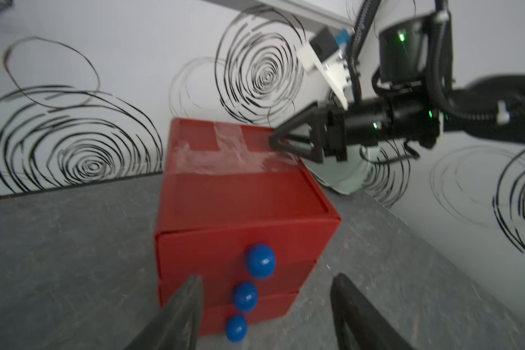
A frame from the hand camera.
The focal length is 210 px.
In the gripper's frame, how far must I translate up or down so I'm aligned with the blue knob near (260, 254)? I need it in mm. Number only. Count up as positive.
-77
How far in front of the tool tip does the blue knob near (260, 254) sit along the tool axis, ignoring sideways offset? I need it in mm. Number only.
81
